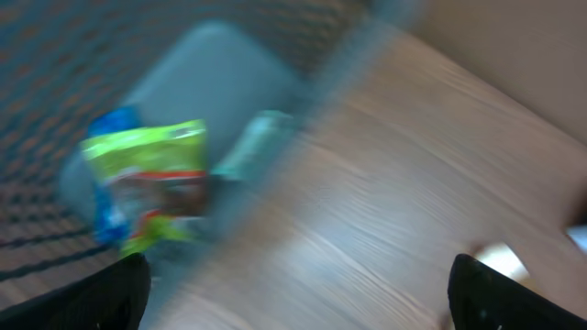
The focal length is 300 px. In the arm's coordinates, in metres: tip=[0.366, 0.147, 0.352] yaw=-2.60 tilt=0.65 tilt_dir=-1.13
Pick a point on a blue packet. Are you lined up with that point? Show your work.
Blue packet: pixel (119, 120)
Going straight down, the gripper lands at: (274, 233)
Offset right in the picture ~ -0.225 m
Offset up in the picture ~ 0.156 m
Picture right, in the arm's axes = (cos(yaw), sin(yaw)) = (cos(-2.60), sin(-2.60)) = (-0.857, -0.516)
Picture up, in the arm's axes = (-sin(yaw), cos(yaw)) = (0.516, -0.857)
Move = offset right * picture right + offset up * picture up = -0.225 * (-0.857, -0.516) + 0.156 * (0.516, -0.857) = (0.273, -0.018) m
Target = tip + move = (0.366, 0.147) + (0.273, -0.018) = (0.639, 0.129) m
Distance to move = sqrt(0.273**2 + (-0.018)**2) = 0.274 m
Lined up (within 0.02 m)? 0.274 >= 0.02, so no
